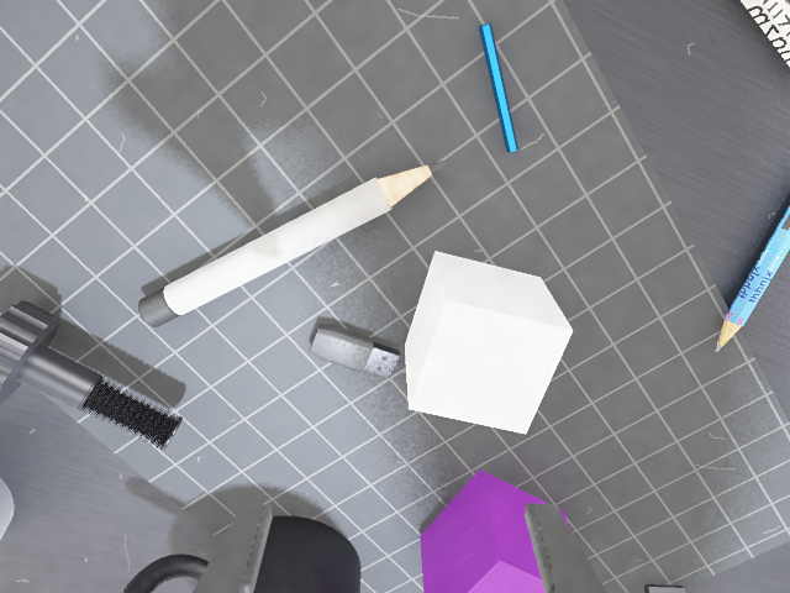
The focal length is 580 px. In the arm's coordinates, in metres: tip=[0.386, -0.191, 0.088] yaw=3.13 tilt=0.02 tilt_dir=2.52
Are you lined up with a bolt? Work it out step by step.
Bolt: at (69, 377)
Going straight down, the gripper lands at: (392, 320)
Error right in the image ~ -0.122 m
Error up in the image ~ -0.010 m
Image right, in the arm's axes = (cos(yaw), sin(yaw)) = (cos(3.13), sin(3.13)) = (-1.000, 0.012)
Image up, in the arm's axes = (-sin(yaw), cos(yaw)) = (-0.012, -1.000)
Move = error right * image right + error up * image up = -0.122 * (-1.000, 0.012) + (-0.010) * (-0.012, -1.000) = (0.122, 0.009) m
Goal = tip + move = (0.386, -0.191) + (0.122, 0.009) = (0.508, -0.182) m
Length of the move = sqrt(0.122**2 + 0.009**2) = 0.122 m
Lined up (within 0.02 m)? 0.122 >= 0.02, so no
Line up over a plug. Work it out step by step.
Plug: at (353, 351)
Going straight down, the gripper lands at: (392, 320)
Error right in the image ~ -0.016 m
Error up in the image ~ -0.010 m
Image right, in the arm's axes = (cos(yaw), sin(yaw)) = (cos(3.13), sin(3.13)) = (-1.000, 0.012)
Image up, in the arm's axes = (-sin(yaw), cos(yaw)) = (-0.012, -1.000)
Move = error right * image right + error up * image up = -0.016 * (-1.000, 0.012) + (-0.010) * (-0.012, -1.000) = (0.016, 0.010) m
Goal = tip + move = (0.386, -0.191) + (0.016, 0.010) = (0.402, -0.181) m
Length of the move = sqrt(0.016**2 + 0.010**2) = 0.019 m
Lined up before the move (within 0.02 m)? 0.019 < 0.02, so yes
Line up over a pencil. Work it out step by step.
Pencil: at (757, 281)
Going straight down, the gripper lands at: (392, 320)
Error right in the image ~ 0.143 m
Error up in the image ~ 0.018 m
Image right, in the arm's axes = (cos(yaw), sin(yaw)) = (cos(3.13), sin(3.13)) = (-1.000, 0.012)
Image up, in the arm's axes = (-sin(yaw), cos(yaw)) = (-0.012, -1.000)
Move = error right * image right + error up * image up = 0.143 * (-1.000, 0.012) + 0.018 * (-0.012, -1.000) = (-0.143, -0.016) m
Goal = tip + move = (0.386, -0.191) + (-0.143, -0.016) = (0.243, -0.207) m
Length of the move = sqrt((-0.143)**2 + (-0.016)**2) = 0.144 m
Lined up before the move (within 0.02 m)? 0.144 >= 0.02, so no
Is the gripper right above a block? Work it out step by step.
Block: at (483, 344)
Going straight down, the gripper lands at: (392, 320)
Error right in the image ~ 0.030 m
Error up in the image ~ 0.013 m (as if seen from straight overhead; perspective puts the point's pixel below the landing spot)
Image right, in the arm's axes = (cos(yaw), sin(yaw)) = (cos(3.13), sin(3.13)) = (-1.000, 0.012)
Image up, in the arm's axes = (-sin(yaw), cos(yaw)) = (-0.012, -1.000)
Move = error right * image right + error up * image up = 0.030 * (-1.000, 0.012) + 0.013 * (-0.012, -1.000) = (-0.030, -0.013) m
Goal = tip + move = (0.386, -0.191) + (-0.030, -0.013) = (0.356, -0.204) m
Length of the move = sqrt((-0.030)**2 + (-0.013)**2) = 0.033 m
Lined up (within 0.02 m)? 0.033 >= 0.02, so no
